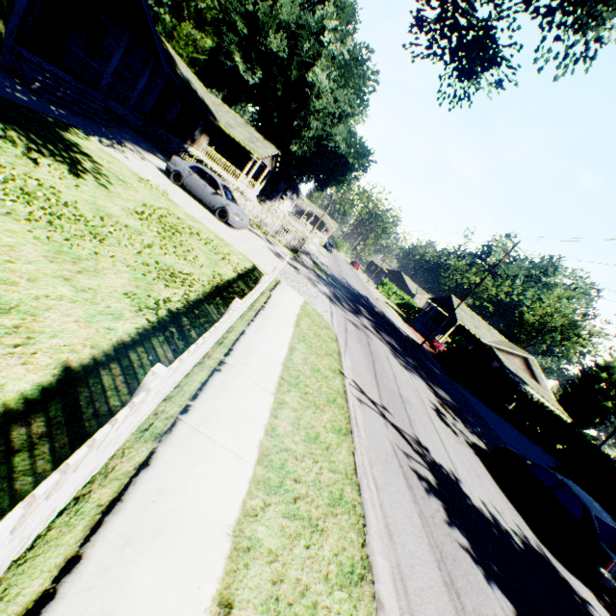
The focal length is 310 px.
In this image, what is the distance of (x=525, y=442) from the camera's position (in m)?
23.5

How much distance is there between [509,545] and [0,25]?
15.2 m

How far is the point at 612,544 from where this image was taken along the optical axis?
8.46 metres

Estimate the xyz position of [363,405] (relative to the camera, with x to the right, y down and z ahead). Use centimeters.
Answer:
(152, 269, 848)

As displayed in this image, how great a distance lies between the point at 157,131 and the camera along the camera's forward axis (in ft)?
73.6

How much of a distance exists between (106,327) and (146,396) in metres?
2.73

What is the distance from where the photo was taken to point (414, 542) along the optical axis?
16.8ft

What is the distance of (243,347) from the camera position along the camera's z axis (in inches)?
255

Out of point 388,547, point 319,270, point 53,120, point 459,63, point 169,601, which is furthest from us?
point 319,270

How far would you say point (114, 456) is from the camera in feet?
10.0

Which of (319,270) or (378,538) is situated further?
(319,270)

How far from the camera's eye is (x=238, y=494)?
11.7 feet

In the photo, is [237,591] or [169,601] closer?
[169,601]

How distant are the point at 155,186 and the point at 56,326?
36.4 feet

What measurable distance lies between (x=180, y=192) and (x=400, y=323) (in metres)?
27.0

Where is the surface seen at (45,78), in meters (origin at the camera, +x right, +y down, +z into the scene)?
(-11.56, -10.12, 13.58)

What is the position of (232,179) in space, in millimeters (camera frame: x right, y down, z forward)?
(-7919, -13467, 32281)

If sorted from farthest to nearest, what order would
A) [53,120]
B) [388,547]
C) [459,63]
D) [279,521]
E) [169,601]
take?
[459,63], [53,120], [388,547], [279,521], [169,601]

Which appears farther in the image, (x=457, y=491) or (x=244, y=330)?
(x=457, y=491)

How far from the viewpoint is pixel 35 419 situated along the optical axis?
115 inches

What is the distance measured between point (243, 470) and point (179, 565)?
4.28 ft

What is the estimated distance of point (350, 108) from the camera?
36031mm

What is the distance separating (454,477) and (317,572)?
6700mm
